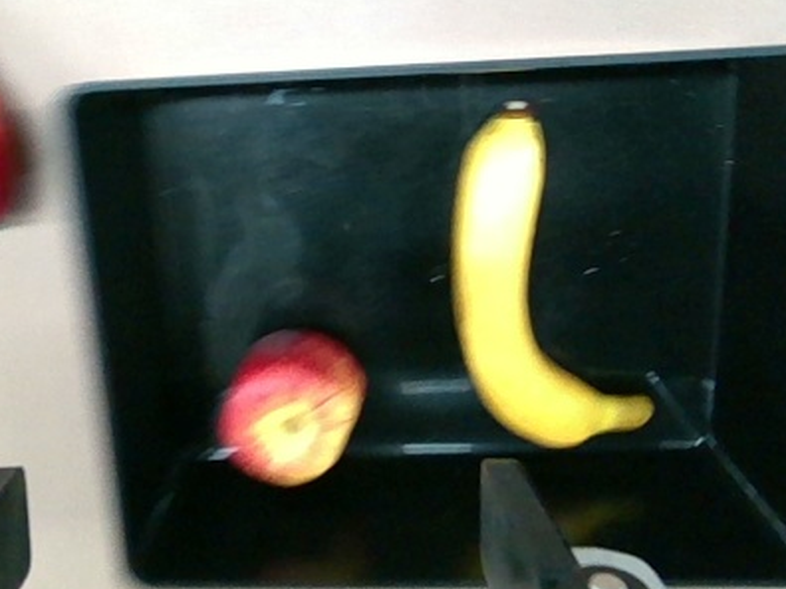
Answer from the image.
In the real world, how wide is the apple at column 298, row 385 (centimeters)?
6.4
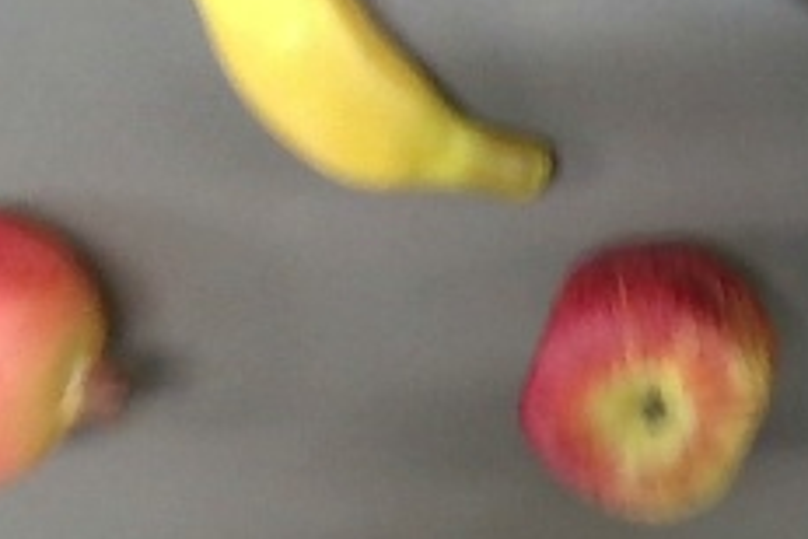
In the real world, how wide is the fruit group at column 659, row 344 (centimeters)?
6.1
